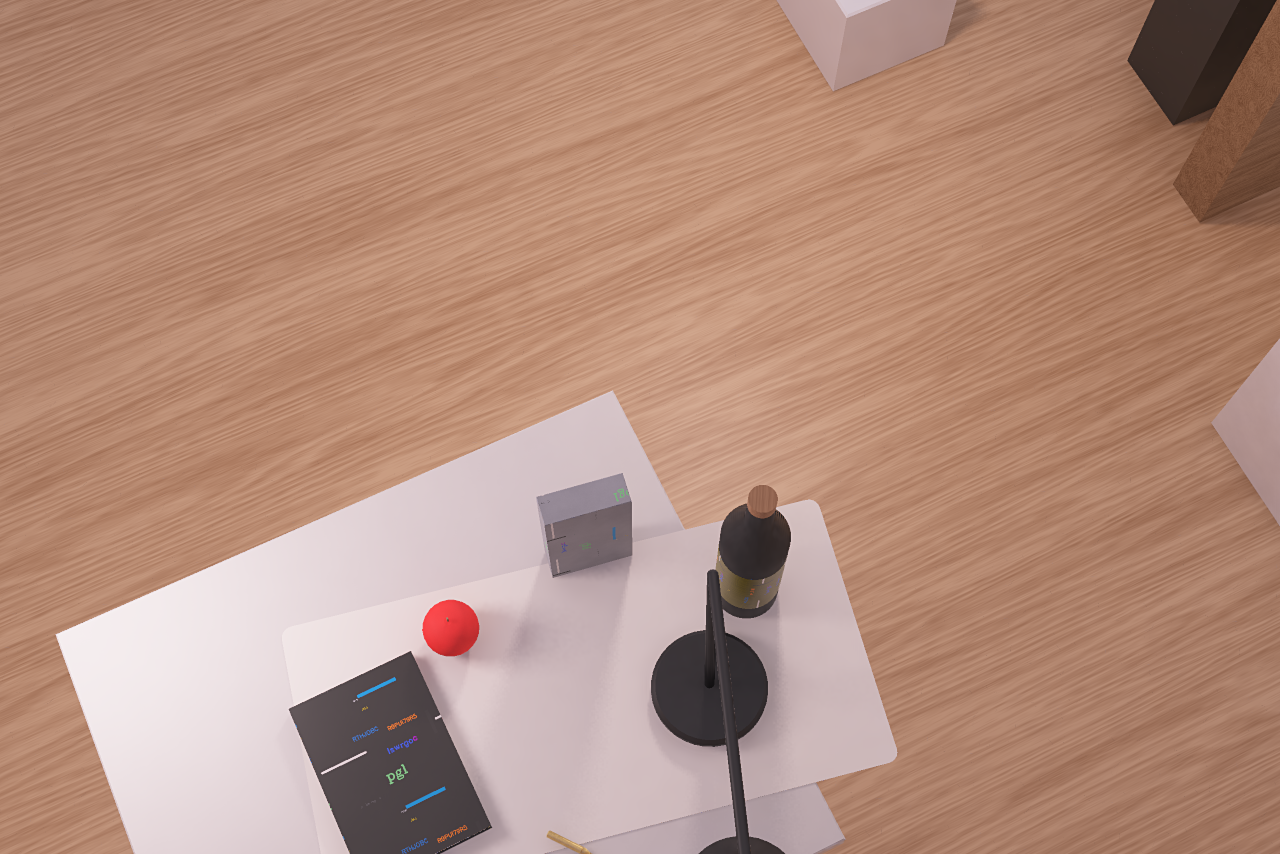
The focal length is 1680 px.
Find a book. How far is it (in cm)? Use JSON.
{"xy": [389, 764], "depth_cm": 187.2}
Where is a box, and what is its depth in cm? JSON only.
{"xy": [586, 524], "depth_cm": 183.4}
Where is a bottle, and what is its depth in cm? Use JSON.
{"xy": [752, 554], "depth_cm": 176.4}
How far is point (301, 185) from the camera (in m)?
3.077
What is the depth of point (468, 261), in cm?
301.7
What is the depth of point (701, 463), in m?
2.866
